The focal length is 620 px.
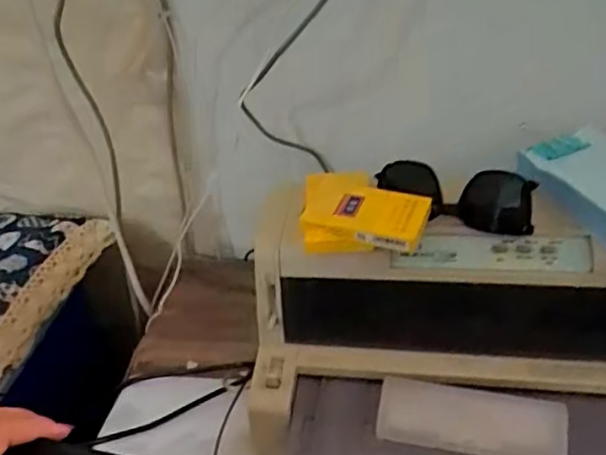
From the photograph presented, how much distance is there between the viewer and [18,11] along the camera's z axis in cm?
65.6

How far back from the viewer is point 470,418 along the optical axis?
50.5 centimetres

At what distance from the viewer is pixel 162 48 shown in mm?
672

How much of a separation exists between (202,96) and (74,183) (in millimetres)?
259

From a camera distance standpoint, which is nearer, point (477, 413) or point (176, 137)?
point (477, 413)

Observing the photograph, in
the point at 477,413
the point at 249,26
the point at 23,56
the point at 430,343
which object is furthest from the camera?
the point at 23,56

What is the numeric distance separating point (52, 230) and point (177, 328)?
0.206 meters

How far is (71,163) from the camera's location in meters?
0.822

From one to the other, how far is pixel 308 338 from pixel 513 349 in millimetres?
186

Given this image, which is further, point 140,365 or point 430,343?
point 140,365

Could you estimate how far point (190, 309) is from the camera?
0.799 m

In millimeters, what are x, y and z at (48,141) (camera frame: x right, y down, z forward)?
(-330, -111, 803)

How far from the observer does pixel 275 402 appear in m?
0.555

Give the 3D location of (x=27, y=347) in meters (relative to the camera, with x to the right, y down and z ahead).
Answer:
(-0.318, 0.138, 0.714)

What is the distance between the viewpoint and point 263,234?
838 mm

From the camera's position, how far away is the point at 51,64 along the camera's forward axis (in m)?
0.713

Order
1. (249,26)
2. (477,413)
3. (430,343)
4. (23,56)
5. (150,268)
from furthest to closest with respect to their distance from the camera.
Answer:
(150,268) > (23,56) > (249,26) > (430,343) > (477,413)

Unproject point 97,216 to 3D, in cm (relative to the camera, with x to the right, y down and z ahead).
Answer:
(-28.4, -1.5, 85.6)

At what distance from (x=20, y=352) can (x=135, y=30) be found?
37.9 cm

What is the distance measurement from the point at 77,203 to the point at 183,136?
0.748 feet

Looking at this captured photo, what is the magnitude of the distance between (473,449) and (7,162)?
0.693 m

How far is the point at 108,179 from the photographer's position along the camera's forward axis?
2.720ft

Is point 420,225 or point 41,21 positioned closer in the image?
point 420,225
